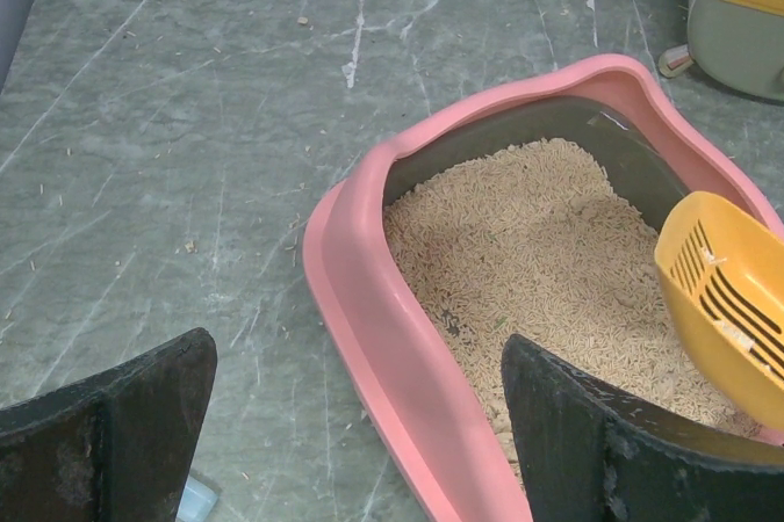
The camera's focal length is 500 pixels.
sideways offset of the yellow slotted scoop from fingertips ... right: 0.20 m
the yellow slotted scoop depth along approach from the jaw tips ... 0.06 m
